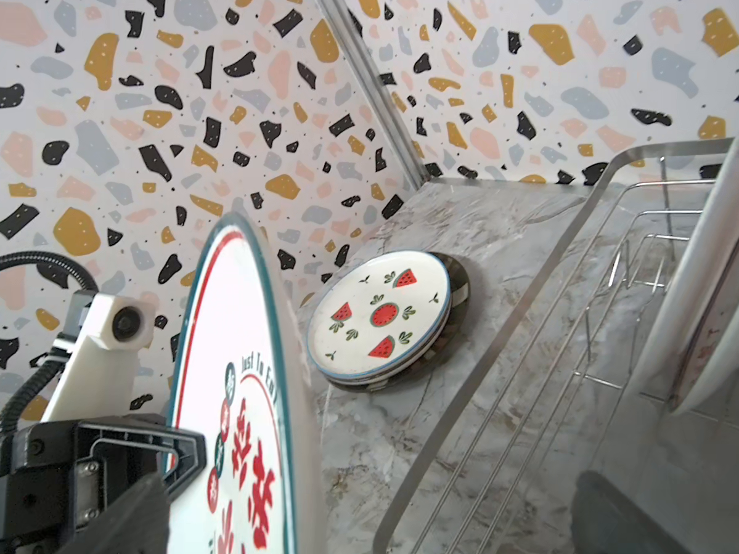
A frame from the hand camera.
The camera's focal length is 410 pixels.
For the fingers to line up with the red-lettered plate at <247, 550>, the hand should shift 4.6 cm left.
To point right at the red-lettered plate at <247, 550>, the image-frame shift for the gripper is down.
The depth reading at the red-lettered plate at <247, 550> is 15.0 cm.
